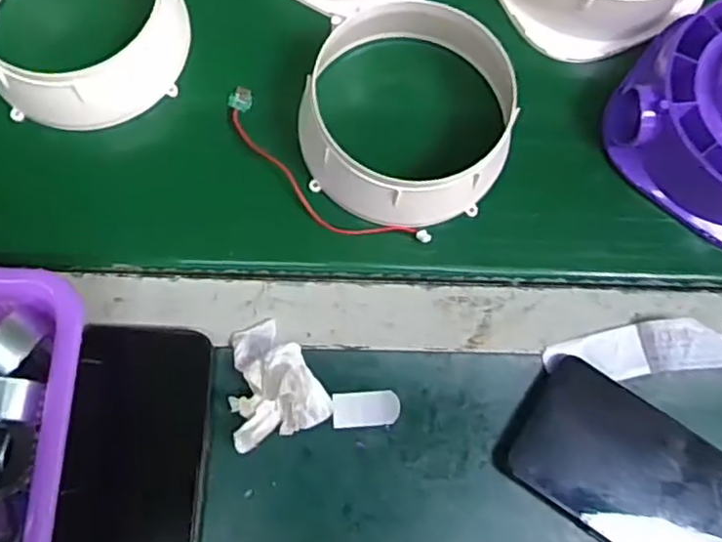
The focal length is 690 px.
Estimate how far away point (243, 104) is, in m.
0.41
